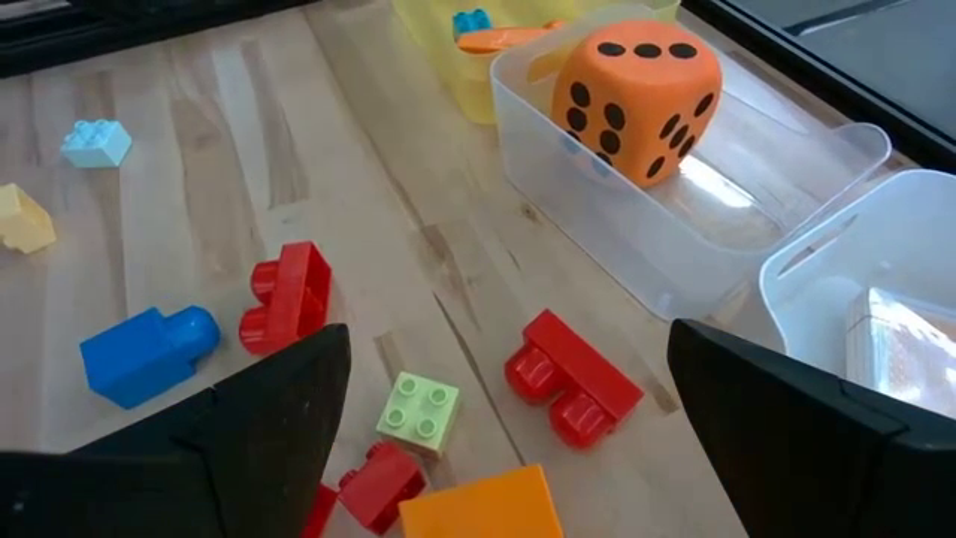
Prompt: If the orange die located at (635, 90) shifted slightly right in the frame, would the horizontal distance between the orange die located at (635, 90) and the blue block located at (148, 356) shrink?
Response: no

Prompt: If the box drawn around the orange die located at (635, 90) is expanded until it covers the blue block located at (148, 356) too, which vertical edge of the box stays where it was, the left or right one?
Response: right

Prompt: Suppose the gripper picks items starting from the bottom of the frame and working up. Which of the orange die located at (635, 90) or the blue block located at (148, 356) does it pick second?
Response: the orange die

